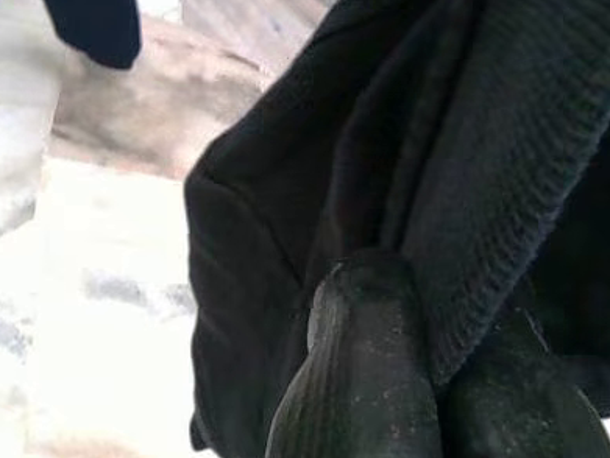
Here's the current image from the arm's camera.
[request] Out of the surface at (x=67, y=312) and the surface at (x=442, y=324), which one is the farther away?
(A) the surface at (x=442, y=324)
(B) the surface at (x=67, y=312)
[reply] B
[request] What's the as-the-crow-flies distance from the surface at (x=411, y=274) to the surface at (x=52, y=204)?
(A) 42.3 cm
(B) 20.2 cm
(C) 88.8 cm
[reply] C
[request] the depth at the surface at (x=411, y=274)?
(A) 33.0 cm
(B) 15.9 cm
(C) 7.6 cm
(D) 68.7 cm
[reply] C
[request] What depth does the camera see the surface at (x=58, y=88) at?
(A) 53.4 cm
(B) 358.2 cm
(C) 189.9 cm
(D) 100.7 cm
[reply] D
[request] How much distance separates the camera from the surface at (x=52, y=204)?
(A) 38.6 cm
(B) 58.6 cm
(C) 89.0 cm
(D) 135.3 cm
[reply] C
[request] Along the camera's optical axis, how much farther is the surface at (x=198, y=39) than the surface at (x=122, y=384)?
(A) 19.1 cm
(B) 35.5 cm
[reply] B
